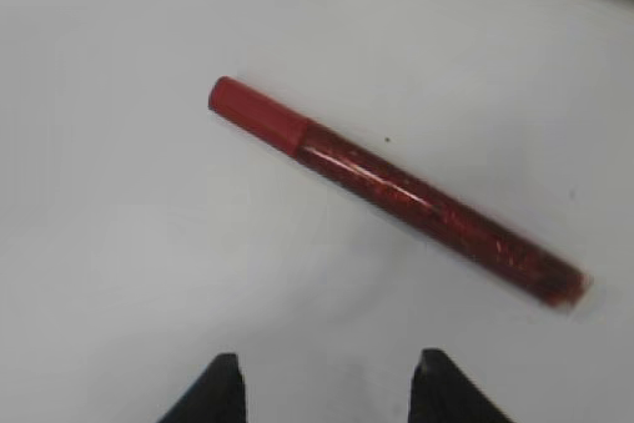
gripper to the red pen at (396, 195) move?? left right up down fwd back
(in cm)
The red pen at (396, 195) is 2.4 centimeters right, 0.8 centimeters up and 7.7 centimeters forward.

